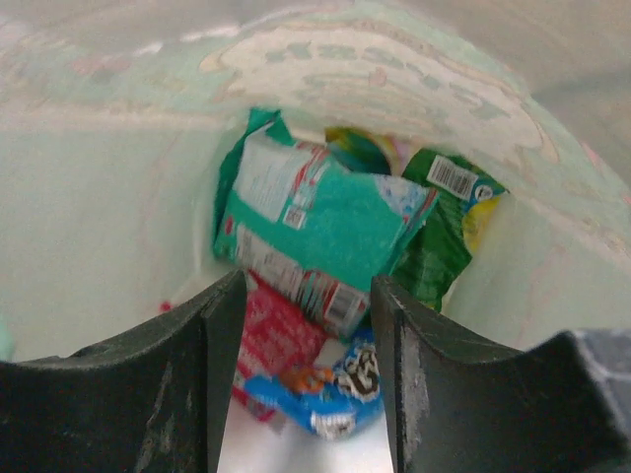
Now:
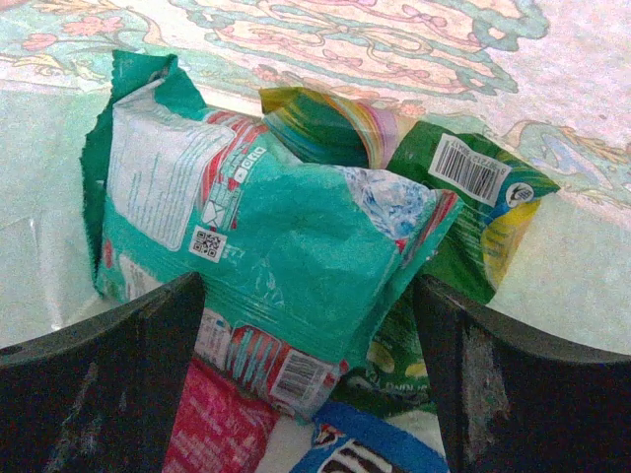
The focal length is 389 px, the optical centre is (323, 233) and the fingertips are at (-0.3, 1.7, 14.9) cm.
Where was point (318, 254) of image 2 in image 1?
[357, 224]
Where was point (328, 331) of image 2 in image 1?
[362, 273]
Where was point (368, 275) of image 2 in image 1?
[386, 238]
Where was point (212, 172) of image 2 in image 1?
[300, 176]
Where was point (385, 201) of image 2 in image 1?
[397, 194]
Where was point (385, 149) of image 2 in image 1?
[400, 164]
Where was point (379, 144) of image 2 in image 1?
[396, 161]
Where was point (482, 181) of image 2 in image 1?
[462, 185]
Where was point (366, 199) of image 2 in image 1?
[386, 193]
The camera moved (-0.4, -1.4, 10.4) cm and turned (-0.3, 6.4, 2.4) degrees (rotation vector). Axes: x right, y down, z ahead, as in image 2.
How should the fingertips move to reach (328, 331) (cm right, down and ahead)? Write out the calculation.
Match in image 1: (362, 273)
Lens distortion: small
With the camera's turn undone = (362, 273) rotated by (0.3, -6.4, -2.4) degrees = (320, 270)
Shift in y = 270 − 331 = -61 px
Pixels from centre = 270 − 233 = 37 px
Depth = (focal length × move down − pixels from centre × move ahead) ÷ shift = (389 × (-1.4) − 37 × 10.4) ÷ (-61) = (-544.6 − 384.8) ÷ (-61) = -929.4 ÷ (-61) = 15.2 cm
Right of the camera = (x − centre x) × depth ÷ focal length = (328 − 323) × 15.2 ÷ 389 = 0.2 cm
Down from the camera = (y − centre y) × depth ÷ focal length = (331 − 233) × 15.2 ÷ 389 = 3.8 cm
Offset = (right, down, depth) − fingertips = (0.2, 3.8, 15.2) − (-0.3, 1.7, 14.9) = (0.5, 2.1, 0.3) cm
If I closed now, would that point be between the fingertips? maybe
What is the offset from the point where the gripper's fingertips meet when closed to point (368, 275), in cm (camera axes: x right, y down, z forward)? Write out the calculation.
Match in image 1: (386, 238)
Lens distortion: small
With the camera's turn undone = (386, 238) rotated by (0.3, -6.4, -2.4) degrees = (342, 234)
Shift in y = 234 − 275 = -41 px
Pixels from centre = 234 − 233 = 1 px
Depth = (focal length × move down − pixels from centre × move ahead) ÷ shift = (389 × (-1.4) − 1 × 10.4) ÷ (-41) = (-544.6 − 10.4) ÷ (-41) = -555 ÷ (-41) = 13.5 cm
Right of the camera = (x − centre x) × depth ÷ focal length = (368 − 323) × 13.5 ÷ 389 = 1.6 cm
Down from the camera = (y − centre y) × depth ÷ focal length = (275 − 233) × 13.5 ÷ 389 = 1.5 cm
Offset = (right, down, depth) − fingertips = (1.6, 1.5, 13.5) − (-0.3, 1.7, 14.9) = (1.9, -0.2, -1.4) cm
If I closed now, would that point be between the fingertips? maybe
